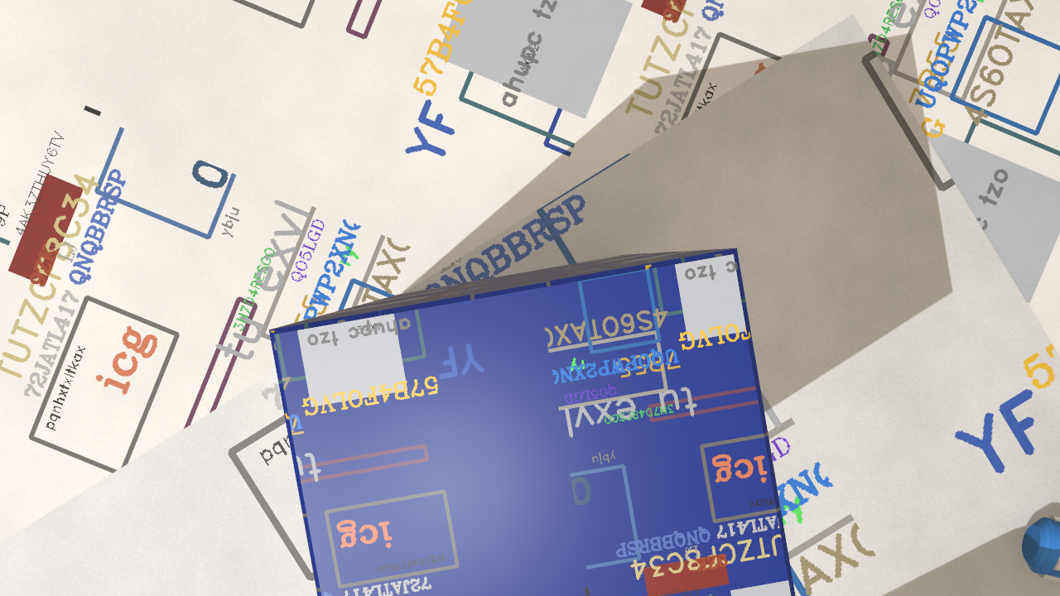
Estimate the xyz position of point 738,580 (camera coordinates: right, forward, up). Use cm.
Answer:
(3.2, 17.5, -4.3)

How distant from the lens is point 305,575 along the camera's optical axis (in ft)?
1.19

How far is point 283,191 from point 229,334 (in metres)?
0.05

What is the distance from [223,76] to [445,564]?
0.23 meters

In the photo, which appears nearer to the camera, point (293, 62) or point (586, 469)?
point (586, 469)

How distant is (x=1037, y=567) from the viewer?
0.35 metres

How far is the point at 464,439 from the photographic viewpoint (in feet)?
0.57

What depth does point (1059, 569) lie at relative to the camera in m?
0.35

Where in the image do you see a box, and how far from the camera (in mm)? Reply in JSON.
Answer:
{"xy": [538, 436], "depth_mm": 174}

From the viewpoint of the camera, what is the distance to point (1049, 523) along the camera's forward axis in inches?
13.85

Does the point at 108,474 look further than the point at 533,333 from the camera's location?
Yes

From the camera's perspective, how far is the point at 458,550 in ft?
0.57

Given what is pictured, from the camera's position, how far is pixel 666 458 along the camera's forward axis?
0.17 m

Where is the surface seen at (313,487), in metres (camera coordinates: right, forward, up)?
(-0.033, 0.174, -0.029)

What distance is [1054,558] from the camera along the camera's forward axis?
1.138 ft

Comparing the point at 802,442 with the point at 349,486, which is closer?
the point at 349,486

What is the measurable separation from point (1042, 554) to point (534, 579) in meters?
0.23

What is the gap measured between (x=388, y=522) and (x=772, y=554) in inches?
2.29
